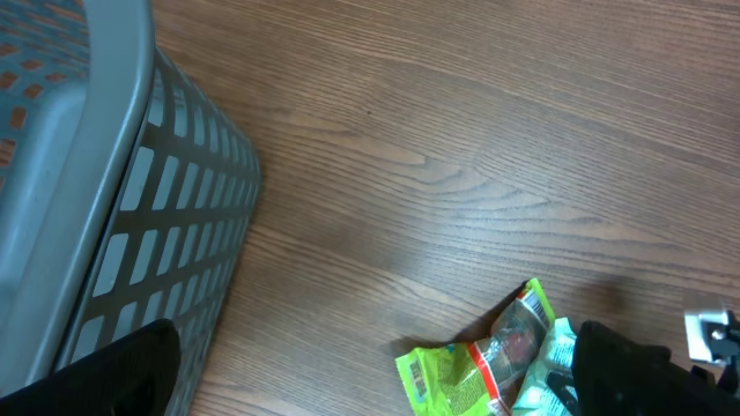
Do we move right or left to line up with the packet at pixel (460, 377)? Right, judging by the image.
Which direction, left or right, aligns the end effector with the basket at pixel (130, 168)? Going by the photo, left.
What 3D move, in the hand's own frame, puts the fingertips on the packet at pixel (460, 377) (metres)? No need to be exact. It's 0.08 m to the right, 0.21 m down and 0.16 m forward.
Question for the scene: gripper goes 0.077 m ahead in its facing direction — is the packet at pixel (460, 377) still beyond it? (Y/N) Y
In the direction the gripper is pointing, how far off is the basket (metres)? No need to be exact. 0.03 m from the fingertips.
